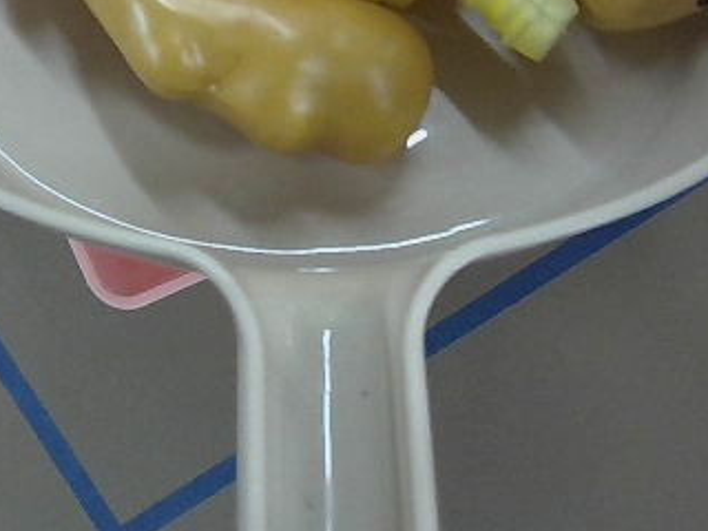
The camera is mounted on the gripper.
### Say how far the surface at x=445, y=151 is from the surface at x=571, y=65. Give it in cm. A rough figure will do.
3 centimetres.

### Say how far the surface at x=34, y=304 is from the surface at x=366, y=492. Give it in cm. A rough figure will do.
32 centimetres.

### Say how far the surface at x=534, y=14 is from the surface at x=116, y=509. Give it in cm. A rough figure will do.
33 centimetres.

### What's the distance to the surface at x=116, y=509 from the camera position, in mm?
447 millimetres.

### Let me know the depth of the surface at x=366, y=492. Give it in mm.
151 millimetres.

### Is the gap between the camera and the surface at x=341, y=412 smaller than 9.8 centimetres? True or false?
False.

